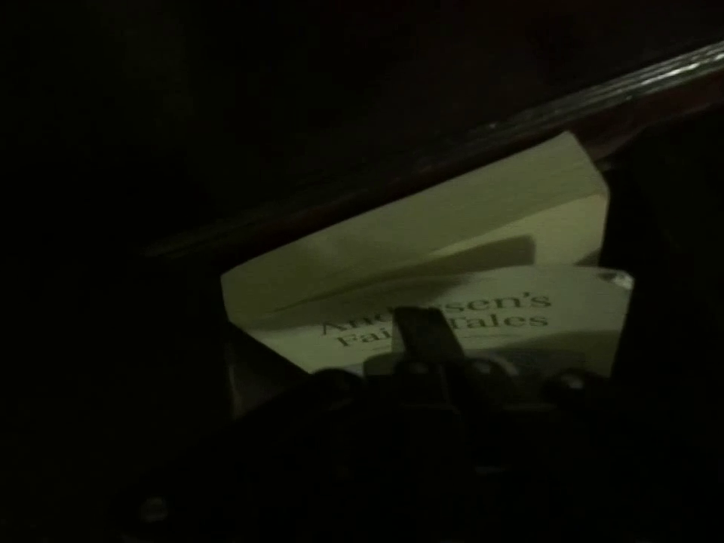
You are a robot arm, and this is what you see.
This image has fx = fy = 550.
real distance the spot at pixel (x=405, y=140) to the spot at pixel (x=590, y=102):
2.2 inches
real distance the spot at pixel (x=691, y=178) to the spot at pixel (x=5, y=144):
7.6 inches
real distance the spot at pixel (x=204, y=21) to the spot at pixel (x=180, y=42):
0.3 inches
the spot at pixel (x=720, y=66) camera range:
6.6 inches
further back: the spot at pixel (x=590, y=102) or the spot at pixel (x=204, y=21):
The spot at pixel (x=590, y=102)
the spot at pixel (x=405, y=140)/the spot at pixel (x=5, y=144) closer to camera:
The spot at pixel (x=5, y=144)
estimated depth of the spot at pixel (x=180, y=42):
4.9 inches
